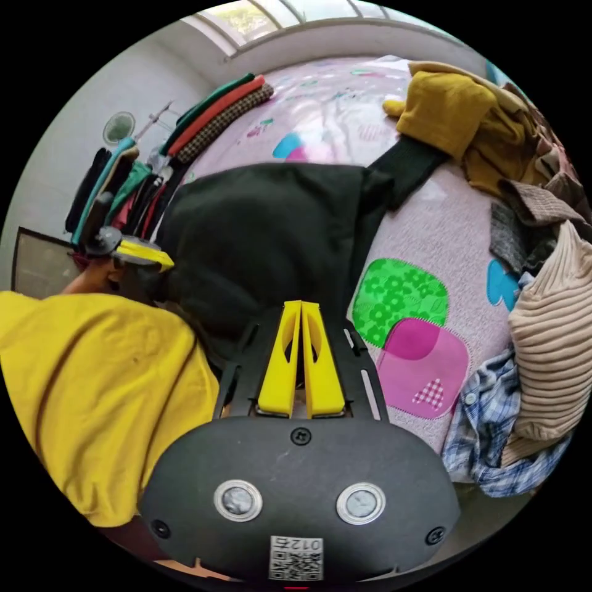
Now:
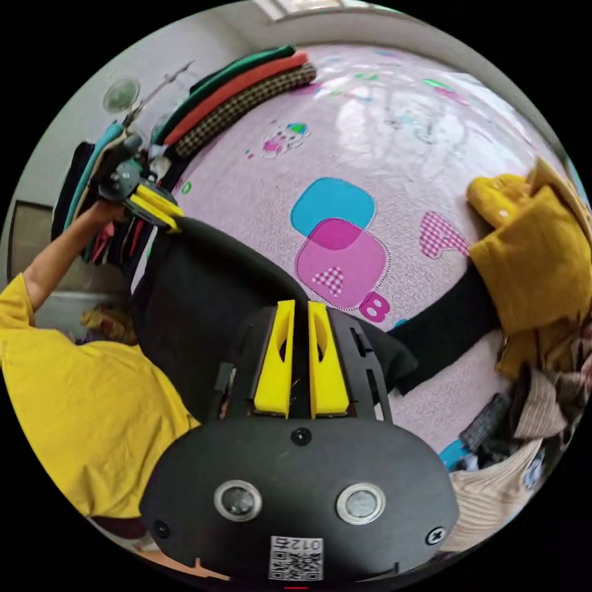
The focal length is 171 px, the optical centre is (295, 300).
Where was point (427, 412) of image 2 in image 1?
[434, 228]
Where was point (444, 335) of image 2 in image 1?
[401, 166]
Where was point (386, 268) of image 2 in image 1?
[341, 153]
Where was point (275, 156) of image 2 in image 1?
[256, 137]
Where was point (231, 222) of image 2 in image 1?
hidden
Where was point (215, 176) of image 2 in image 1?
[213, 162]
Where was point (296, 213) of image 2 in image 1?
[275, 153]
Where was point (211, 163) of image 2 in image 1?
[208, 158]
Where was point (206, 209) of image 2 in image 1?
hidden
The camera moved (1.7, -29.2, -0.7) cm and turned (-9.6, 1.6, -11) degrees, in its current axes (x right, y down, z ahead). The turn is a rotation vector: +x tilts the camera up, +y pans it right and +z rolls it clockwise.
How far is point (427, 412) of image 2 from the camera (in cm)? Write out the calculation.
Match in image 1: (434, 228)
Lens distortion: too large to triangulate
Depth ≈ 19.9 cm
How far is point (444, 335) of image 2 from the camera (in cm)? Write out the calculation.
Match in image 1: (401, 166)
Lens distortion: too large to triangulate
Depth ≈ 19.3 cm
